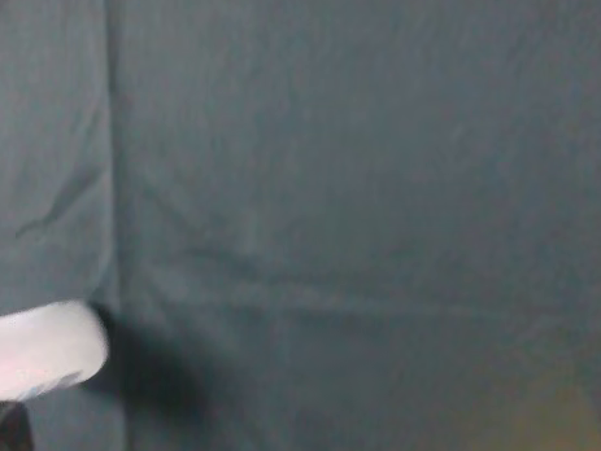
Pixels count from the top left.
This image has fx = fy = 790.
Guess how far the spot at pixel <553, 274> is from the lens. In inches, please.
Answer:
That's 12 inches.
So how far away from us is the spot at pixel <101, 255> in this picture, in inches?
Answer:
Approximately 15 inches.
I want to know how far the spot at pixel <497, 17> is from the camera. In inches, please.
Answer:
The camera is 12 inches from the spot at pixel <497, 17>.
